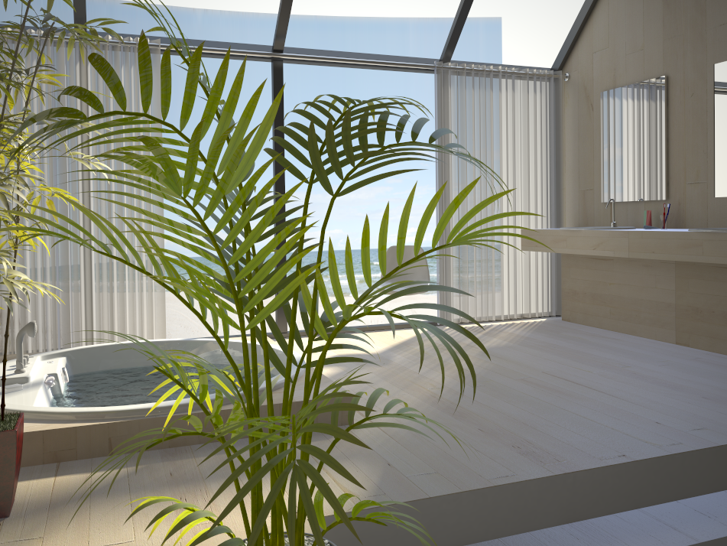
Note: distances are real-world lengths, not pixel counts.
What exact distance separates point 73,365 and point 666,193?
13.2 ft

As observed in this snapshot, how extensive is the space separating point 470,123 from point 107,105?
273 cm

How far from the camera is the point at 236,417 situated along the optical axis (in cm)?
113

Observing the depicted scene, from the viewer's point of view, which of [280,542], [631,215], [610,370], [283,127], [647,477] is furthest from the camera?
[631,215]

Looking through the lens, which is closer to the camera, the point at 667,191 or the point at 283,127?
the point at 283,127

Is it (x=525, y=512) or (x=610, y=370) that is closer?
(x=525, y=512)

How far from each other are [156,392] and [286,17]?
275 cm

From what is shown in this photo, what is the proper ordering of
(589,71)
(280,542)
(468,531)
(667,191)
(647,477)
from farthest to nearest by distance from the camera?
(589,71)
(667,191)
(647,477)
(468,531)
(280,542)

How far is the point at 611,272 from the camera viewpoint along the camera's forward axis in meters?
5.13

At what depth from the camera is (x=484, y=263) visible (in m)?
5.51

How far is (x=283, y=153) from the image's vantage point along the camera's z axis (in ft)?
16.2

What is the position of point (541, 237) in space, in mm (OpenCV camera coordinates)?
(1385, -278, 5263)

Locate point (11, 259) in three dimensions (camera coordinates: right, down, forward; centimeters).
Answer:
(-221, -9, 424)

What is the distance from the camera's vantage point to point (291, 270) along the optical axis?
15.4 m

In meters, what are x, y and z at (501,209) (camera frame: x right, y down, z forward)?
(1.13, -0.52, 5.50)

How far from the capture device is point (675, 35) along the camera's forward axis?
181 inches

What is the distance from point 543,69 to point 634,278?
79.0 inches

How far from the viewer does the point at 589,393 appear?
3.37 metres

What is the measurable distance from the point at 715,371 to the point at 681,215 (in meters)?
1.28

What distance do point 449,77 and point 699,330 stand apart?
2.57 meters

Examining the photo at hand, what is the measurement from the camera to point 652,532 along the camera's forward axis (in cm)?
228

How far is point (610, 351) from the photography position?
4402 millimetres

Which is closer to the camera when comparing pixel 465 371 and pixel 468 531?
pixel 468 531
